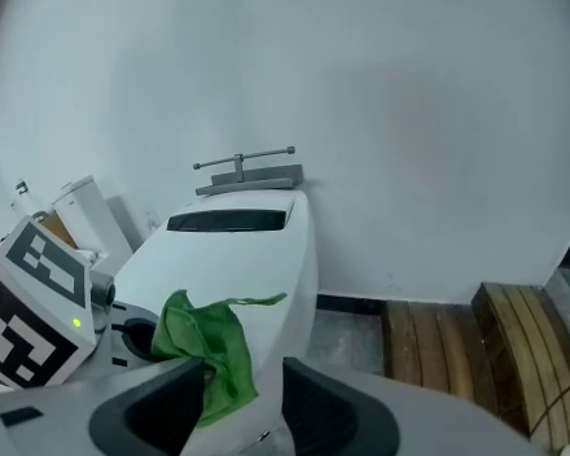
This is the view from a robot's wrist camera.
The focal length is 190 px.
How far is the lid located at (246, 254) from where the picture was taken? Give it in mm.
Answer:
~318 mm
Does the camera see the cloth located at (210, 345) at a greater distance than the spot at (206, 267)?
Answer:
Nope
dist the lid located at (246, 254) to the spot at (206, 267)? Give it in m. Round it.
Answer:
~0.07 m
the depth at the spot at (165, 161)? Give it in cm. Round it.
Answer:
~61 cm
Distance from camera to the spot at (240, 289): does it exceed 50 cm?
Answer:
Nope
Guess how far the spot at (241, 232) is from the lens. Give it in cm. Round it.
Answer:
~37 cm
